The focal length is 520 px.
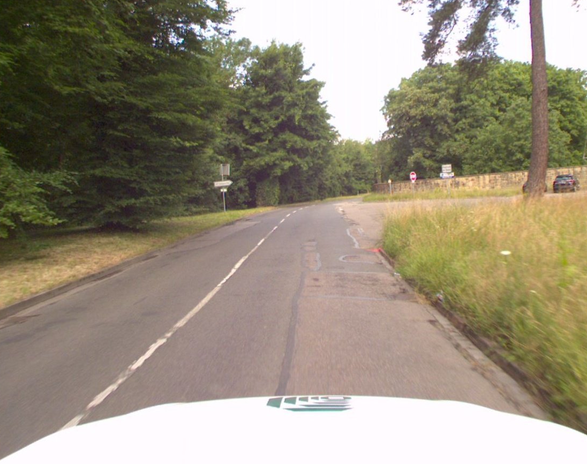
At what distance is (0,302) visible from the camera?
865 centimetres

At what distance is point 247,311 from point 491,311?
3.03 metres

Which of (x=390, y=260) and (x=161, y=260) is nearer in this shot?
(x=390, y=260)

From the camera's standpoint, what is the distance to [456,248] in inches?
289

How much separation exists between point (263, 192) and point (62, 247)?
4127cm

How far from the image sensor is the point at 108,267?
12.7 m

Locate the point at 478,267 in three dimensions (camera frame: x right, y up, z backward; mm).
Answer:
(2263, -419, -6332)

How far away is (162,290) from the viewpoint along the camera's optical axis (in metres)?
9.01

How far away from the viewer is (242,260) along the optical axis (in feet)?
39.9

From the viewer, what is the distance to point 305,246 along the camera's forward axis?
46.5 feet

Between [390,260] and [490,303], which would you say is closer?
[490,303]

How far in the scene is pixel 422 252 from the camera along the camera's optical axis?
8395 millimetres

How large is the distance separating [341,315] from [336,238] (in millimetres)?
9885

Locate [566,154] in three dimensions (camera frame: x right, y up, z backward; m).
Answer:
(38.81, 10.90, -72.20)

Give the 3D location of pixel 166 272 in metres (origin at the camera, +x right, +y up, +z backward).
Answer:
(-2.70, -0.85, -11.24)

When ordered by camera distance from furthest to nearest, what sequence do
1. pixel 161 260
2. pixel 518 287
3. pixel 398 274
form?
pixel 161 260 > pixel 398 274 > pixel 518 287

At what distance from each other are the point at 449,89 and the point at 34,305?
72254mm

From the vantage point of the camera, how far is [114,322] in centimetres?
681

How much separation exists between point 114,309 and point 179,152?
1616cm

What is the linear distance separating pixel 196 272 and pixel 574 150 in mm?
80869

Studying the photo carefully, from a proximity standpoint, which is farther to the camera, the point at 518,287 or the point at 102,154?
the point at 102,154

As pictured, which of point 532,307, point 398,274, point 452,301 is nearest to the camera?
point 532,307

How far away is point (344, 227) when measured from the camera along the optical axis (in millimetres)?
19978
